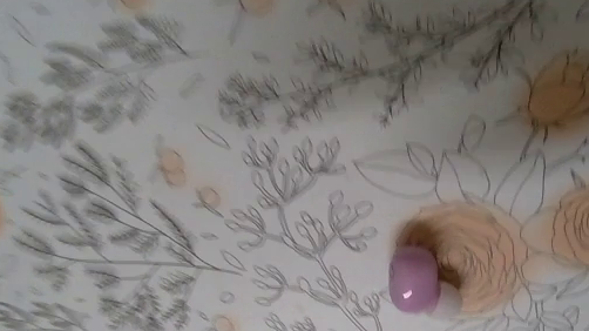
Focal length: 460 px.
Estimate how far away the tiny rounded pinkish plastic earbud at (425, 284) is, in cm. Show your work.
True span ≈ 2.0 cm
Endpoints: (425, 249), (425, 312)
Span in the image = 312 − 249 = 63 px
Depth = focal length × true span ÷ span in the image = 460 × 2.0 ÷ 63 = 14.6 cm
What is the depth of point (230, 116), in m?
0.158
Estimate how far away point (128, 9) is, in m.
0.159
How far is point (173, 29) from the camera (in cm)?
15.5
